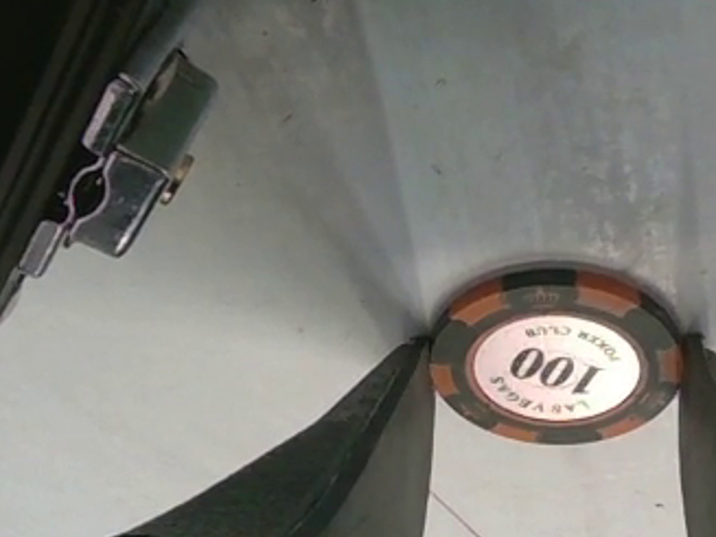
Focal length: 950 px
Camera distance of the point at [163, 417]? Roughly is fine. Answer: 17cm from the camera.
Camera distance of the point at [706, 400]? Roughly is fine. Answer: 11cm from the camera.
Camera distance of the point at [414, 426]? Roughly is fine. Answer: 11cm from the camera.
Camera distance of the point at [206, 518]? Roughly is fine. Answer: 9cm from the camera.
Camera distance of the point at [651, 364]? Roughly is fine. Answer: 14cm from the camera.
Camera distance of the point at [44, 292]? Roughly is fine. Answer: 15cm from the camera.
